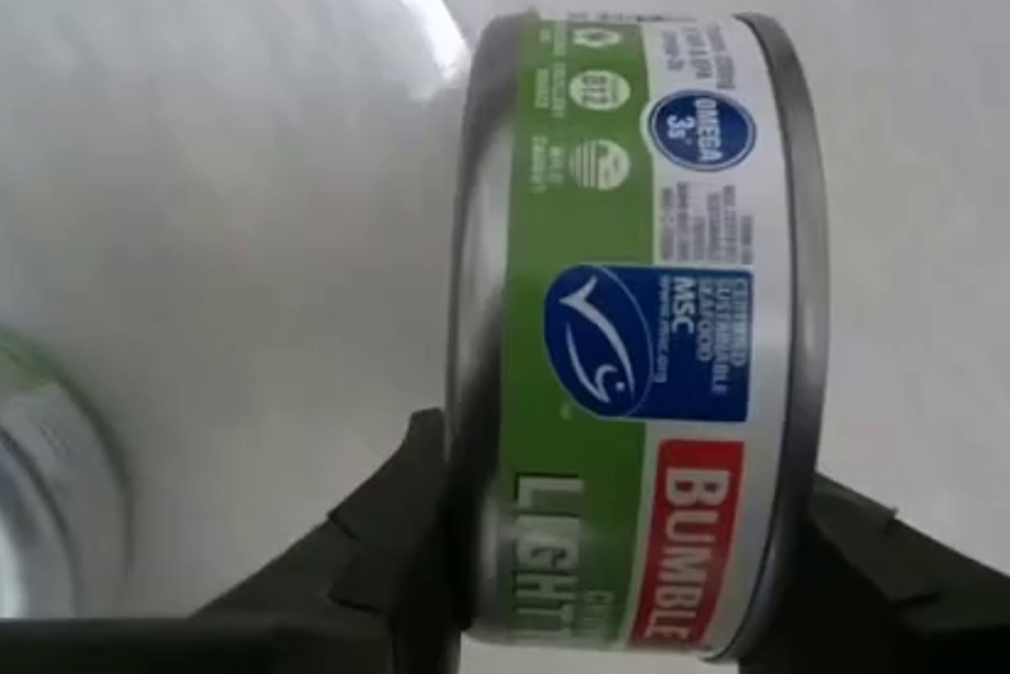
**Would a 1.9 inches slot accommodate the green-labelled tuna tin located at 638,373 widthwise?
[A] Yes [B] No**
A

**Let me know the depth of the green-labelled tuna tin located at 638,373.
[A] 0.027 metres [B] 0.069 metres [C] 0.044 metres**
B

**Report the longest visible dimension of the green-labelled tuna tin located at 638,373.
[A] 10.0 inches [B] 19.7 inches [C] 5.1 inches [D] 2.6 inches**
D

